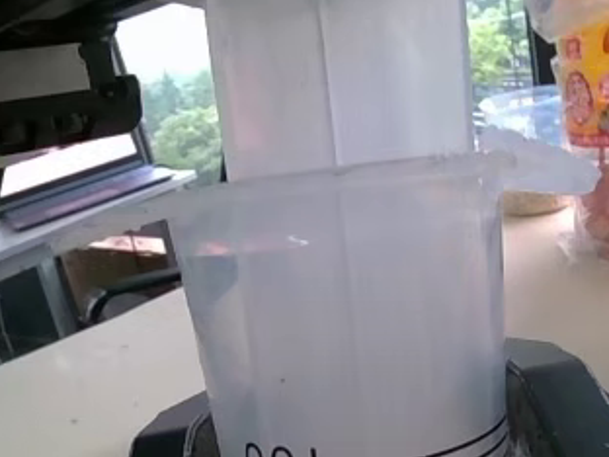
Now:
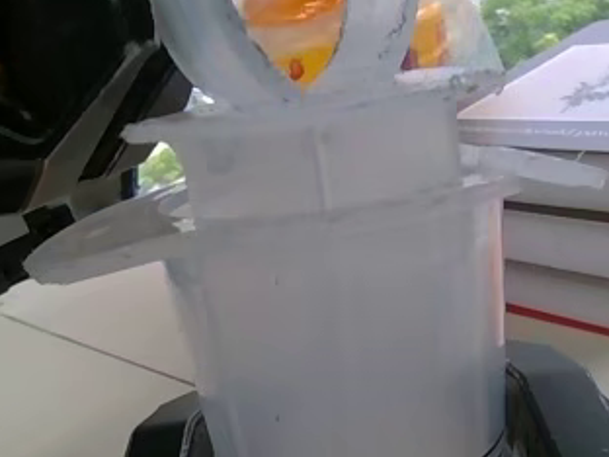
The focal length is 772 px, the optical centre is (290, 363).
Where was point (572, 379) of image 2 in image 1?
on the gripper
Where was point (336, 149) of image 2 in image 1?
moved
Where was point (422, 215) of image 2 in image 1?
moved
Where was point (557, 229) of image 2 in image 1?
out of view
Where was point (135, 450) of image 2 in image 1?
on the gripper
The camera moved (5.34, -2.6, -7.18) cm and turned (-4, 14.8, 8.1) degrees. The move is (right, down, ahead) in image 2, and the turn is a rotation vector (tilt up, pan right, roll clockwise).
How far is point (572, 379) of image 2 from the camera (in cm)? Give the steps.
Match in image 1: it moves with the camera, so can't triangulate
Depth ≈ 8.1 cm
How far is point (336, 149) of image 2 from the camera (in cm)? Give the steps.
Match in image 1: it moved, so can't triangulate
Depth ≈ 6.8 cm
